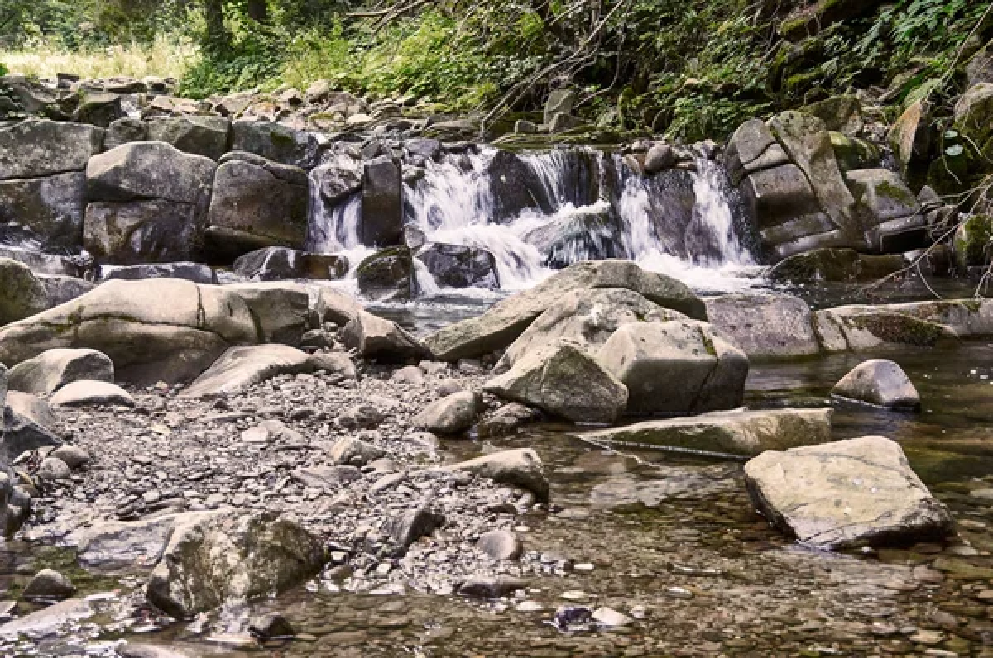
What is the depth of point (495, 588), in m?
2.920
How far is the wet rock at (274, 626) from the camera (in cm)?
263.3
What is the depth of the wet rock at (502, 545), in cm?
324.0
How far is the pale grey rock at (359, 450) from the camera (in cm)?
419.1
